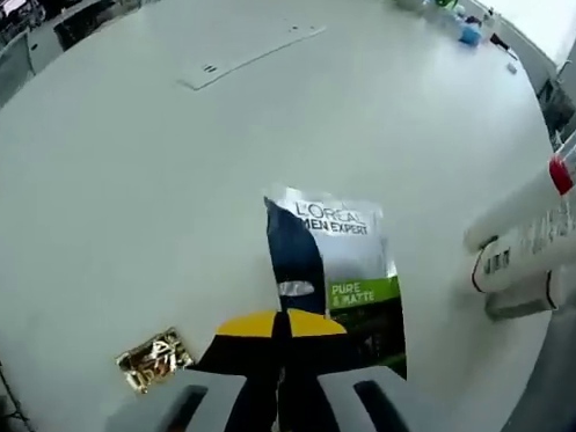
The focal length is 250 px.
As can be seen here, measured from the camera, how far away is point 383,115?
0.26 metres

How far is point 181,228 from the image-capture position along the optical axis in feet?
0.61

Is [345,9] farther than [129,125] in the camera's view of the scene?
Yes

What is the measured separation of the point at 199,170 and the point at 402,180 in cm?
19.5

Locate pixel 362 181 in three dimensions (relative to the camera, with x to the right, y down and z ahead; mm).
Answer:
(69, -31, 218)

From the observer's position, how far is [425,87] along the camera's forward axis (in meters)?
0.30

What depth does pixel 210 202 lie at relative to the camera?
0.653ft

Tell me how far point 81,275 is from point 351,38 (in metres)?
0.52

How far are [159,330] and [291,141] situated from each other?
8.04 inches

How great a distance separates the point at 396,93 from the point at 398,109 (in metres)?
0.04

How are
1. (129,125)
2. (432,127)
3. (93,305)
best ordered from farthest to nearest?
1. (432,127)
2. (129,125)
3. (93,305)

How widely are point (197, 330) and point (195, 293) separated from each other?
0.094ft

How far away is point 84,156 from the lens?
0.687ft

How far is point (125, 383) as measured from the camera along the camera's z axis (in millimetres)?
129

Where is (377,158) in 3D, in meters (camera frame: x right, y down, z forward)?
(0.091, -0.057, 0.231)

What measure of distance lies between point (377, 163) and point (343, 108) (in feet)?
0.27

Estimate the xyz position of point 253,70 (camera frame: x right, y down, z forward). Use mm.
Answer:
(-44, -191, 279)

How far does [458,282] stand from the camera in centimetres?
18.4

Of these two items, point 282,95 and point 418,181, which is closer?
point 418,181

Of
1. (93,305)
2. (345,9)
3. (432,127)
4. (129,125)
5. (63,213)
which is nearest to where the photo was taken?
(93,305)

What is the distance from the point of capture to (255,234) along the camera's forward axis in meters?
0.19

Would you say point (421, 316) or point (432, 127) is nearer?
point (421, 316)

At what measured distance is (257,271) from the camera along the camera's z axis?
179mm
